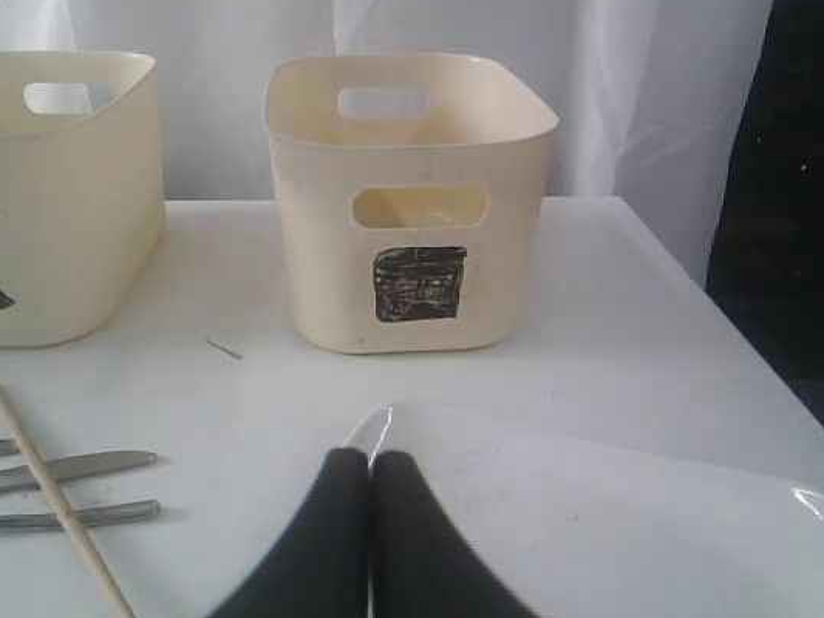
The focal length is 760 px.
required lateral move for the plate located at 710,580 ... right
the chopstick located at 74,529 horizontal side vs hand ... left
Image-frame vertical shift to point the gripper at the chopstick located at 74,529 ... down
wrist image vertical delta from the gripper's centerline to the plate (metres; count up as positive) ... -0.146
fingers to the chopstick located at 74,529 forward along the gripper's axis (metres) ... 0.182
